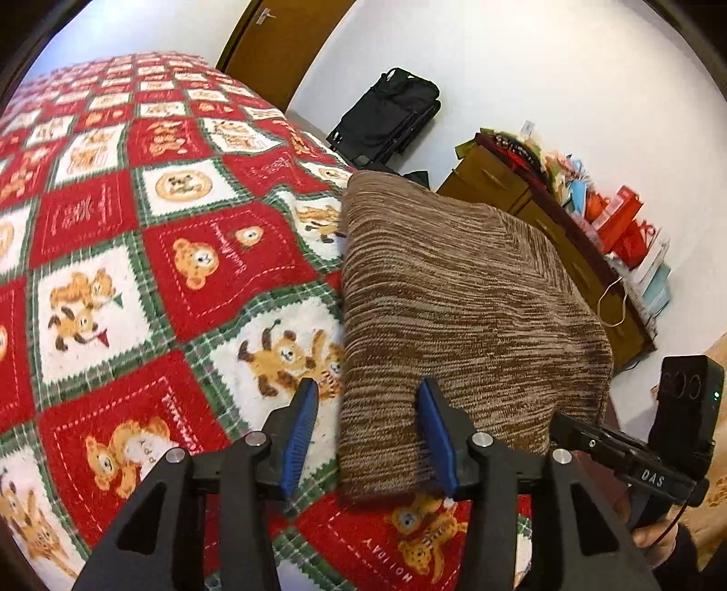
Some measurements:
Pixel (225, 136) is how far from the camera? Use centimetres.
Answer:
From the lens, pixel (225, 136) is about 26.1 cm away.
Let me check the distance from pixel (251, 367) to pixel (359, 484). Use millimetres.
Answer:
Pixel (251, 367) and pixel (359, 484) sit about 69 mm from each other.
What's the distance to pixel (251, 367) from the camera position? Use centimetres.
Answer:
The range from the camera to pixel (251, 367) is 11.7 cm.
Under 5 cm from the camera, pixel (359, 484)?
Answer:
no
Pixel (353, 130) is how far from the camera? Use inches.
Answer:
Measured from the camera, pixel (353, 130) is 65.2 in away.
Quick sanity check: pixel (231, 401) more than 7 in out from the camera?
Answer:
no
